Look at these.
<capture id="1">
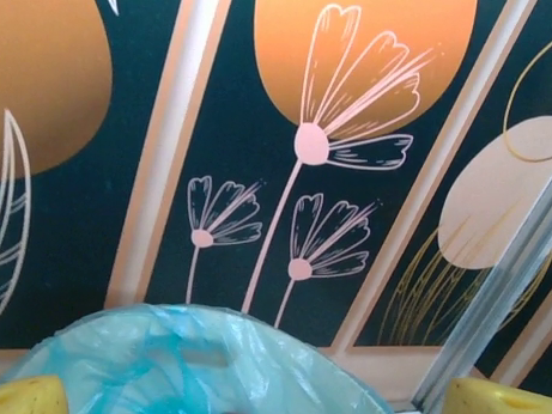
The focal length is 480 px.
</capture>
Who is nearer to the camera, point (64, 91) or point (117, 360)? Point (117, 360).
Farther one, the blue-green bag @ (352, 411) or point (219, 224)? Point (219, 224).
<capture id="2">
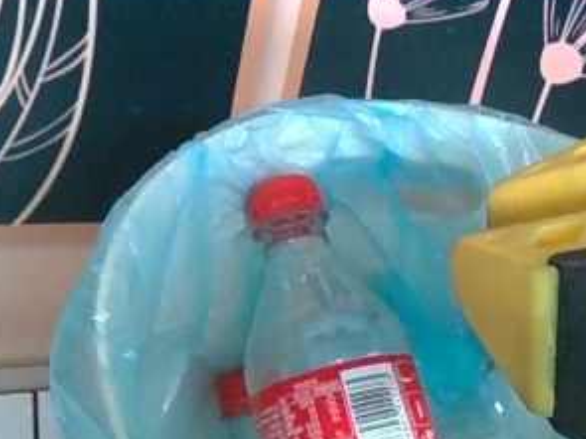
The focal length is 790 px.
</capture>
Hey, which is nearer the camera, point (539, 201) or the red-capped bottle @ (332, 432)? Point (539, 201).
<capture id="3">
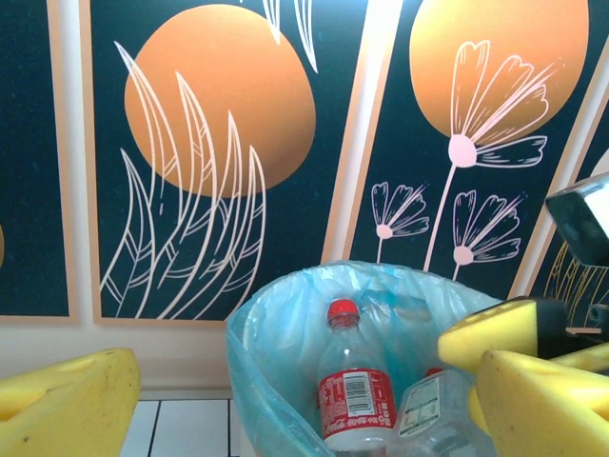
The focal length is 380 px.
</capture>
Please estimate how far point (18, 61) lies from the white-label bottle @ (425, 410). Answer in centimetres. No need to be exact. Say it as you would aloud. Fifty-three centimetres.
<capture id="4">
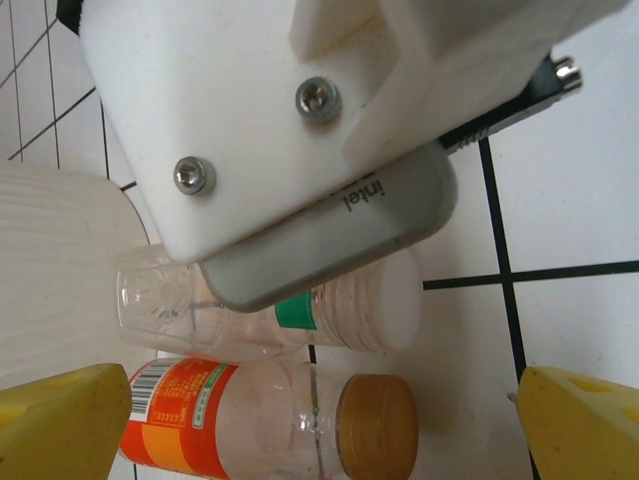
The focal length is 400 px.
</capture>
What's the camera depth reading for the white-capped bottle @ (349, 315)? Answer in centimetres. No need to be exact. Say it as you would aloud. Fourteen centimetres.
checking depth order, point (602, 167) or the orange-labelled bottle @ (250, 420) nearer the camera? Point (602, 167).
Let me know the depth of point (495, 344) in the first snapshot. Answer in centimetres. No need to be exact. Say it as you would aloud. Eighty-one centimetres.
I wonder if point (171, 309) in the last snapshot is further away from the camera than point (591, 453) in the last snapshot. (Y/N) Y.
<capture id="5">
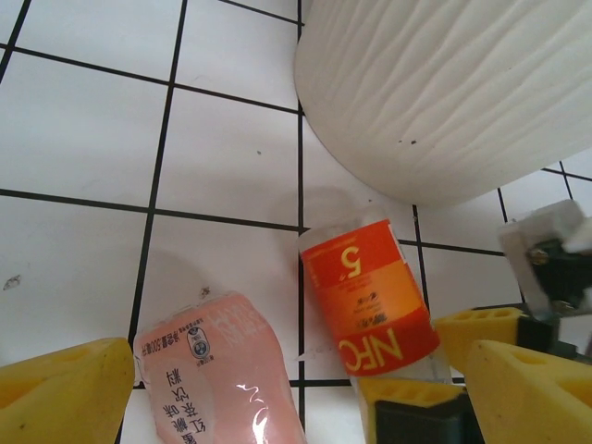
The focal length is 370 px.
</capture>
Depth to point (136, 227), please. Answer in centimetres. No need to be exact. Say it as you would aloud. Twenty-two centimetres.
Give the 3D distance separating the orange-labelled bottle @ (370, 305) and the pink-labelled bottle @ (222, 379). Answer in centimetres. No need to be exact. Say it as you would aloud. Nine centimetres.
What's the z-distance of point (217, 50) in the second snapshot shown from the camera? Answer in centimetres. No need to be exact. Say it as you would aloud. Forty-seven centimetres.
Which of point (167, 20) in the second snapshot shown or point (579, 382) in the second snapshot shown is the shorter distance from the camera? Point (579, 382) in the second snapshot shown.
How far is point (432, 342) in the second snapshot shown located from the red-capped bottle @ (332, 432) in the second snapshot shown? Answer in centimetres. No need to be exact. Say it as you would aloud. Twelve centimetres.
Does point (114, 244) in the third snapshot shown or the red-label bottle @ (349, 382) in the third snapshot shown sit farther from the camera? Point (114, 244) in the third snapshot shown.
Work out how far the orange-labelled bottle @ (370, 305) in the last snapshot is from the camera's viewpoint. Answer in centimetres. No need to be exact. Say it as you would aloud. Nineteen centimetres.
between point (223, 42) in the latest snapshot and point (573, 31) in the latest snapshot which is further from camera Point (223, 42) in the latest snapshot.
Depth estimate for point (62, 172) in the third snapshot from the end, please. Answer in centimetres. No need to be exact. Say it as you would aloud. Forty-six centimetres.
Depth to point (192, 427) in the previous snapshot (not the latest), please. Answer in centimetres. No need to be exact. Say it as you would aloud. Seventeen centimetres.
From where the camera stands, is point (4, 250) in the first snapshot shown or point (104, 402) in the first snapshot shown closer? Point (104, 402) in the first snapshot shown.
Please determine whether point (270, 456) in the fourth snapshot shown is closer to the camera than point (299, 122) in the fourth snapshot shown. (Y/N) N.
